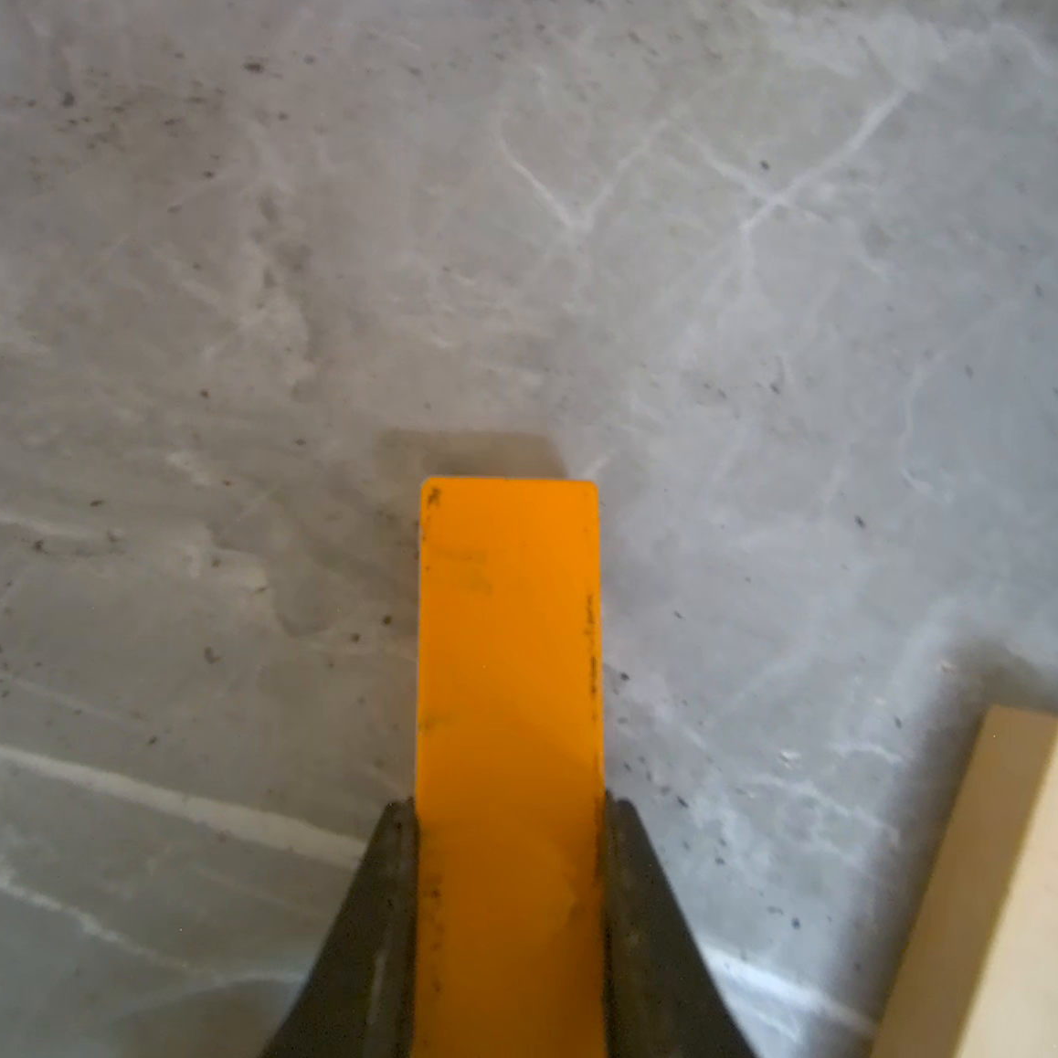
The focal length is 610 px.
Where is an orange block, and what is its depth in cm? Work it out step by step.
Location: (510, 703)
Edge pixels: (416, 768), (603, 768)
Size in pixels = 603 - 416 = 187 px
Real size: about 2.6 cm
Distance = focal length * real size / size in pixels = 610 * 2.6 / 187 = 8.5 cm
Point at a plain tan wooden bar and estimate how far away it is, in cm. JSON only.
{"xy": [1052, 885], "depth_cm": 9.0}
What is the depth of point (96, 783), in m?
0.096
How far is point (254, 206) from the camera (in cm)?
11.0
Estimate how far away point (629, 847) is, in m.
0.081
